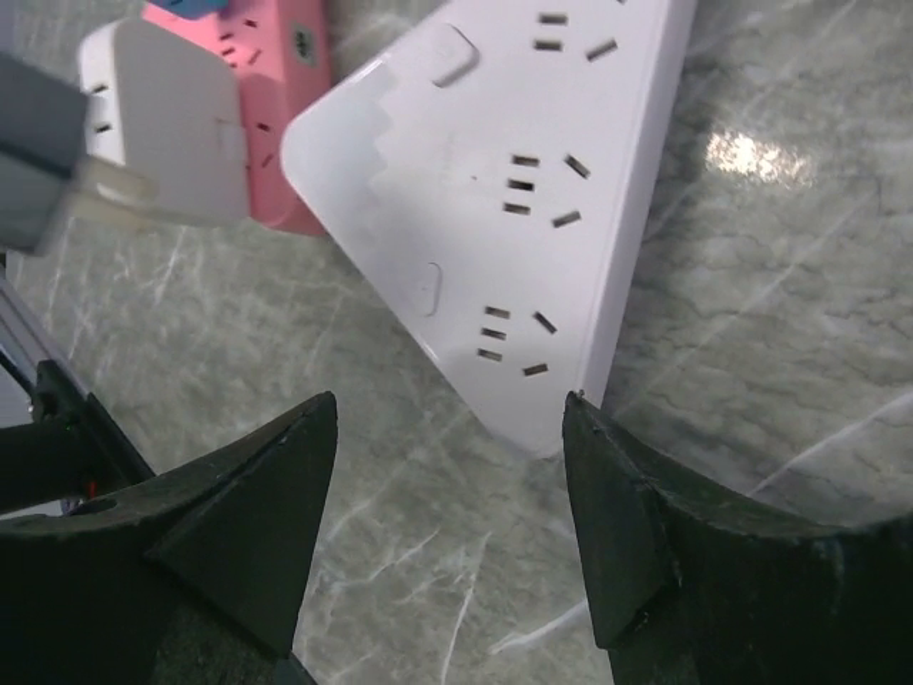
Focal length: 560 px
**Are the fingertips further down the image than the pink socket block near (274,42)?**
yes

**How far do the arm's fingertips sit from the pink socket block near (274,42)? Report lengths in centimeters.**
16.6 cm

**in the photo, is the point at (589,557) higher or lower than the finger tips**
lower

